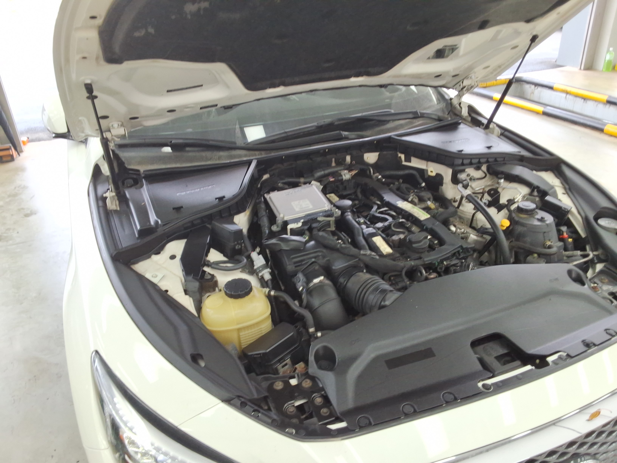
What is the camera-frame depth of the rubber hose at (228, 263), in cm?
140.5
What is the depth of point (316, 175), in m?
1.678
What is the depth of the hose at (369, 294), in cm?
131.0
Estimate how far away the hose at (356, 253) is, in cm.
143.5
